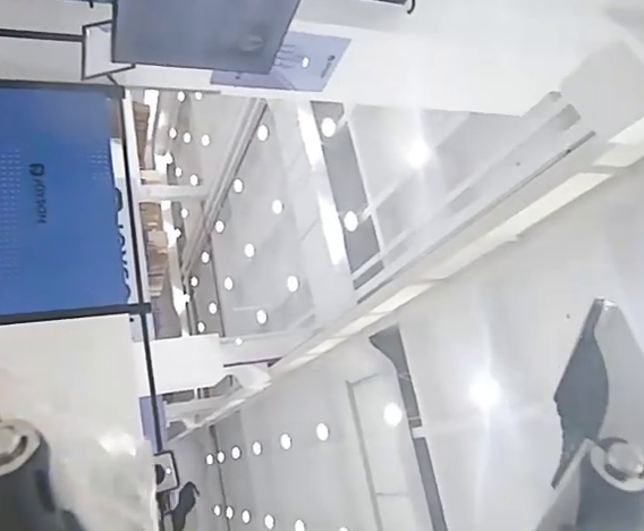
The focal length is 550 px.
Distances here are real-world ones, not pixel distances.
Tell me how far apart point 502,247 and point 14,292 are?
452.2cm

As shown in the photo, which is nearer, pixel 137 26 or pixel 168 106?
pixel 137 26

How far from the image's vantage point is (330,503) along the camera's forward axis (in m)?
7.325

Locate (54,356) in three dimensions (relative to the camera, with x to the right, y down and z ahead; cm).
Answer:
(-142.0, 48.5, 286.5)

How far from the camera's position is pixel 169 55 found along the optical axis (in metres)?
2.741

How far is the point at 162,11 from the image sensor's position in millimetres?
2486

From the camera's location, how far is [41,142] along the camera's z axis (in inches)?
127.78

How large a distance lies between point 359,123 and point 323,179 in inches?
30.84

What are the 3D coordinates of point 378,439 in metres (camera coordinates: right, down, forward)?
(0.717, 2.224, 6.852)

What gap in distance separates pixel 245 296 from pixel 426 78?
4155mm

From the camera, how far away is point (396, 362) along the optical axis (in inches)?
267.06

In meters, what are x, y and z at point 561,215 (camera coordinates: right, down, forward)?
(2.372, -0.499, 5.332)

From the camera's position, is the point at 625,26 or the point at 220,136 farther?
the point at 220,136

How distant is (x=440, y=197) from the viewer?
5.507 m

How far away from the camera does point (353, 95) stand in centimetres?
408.2

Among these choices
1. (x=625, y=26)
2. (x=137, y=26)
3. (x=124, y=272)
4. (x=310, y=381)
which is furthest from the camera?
(x=310, y=381)

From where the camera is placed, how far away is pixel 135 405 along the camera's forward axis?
2908 millimetres

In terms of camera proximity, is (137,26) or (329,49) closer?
(137,26)

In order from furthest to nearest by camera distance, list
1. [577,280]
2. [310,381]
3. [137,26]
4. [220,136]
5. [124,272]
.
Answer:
[310,381] → [220,136] → [577,280] → [124,272] → [137,26]

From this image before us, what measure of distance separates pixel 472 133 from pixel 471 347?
2.272m

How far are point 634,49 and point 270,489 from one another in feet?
23.550

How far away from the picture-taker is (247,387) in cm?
784.1

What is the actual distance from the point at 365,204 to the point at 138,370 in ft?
12.215
